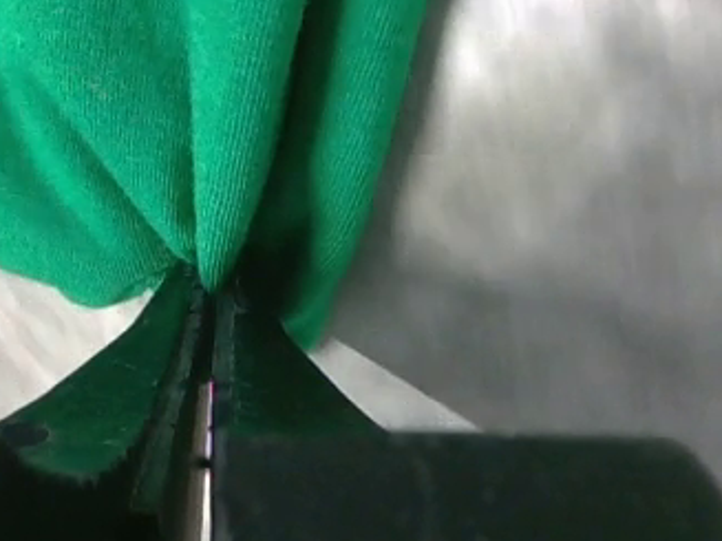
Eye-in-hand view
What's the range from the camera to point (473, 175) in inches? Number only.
4.5

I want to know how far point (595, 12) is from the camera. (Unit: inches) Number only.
3.7

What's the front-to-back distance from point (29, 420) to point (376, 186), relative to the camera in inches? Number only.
1.8

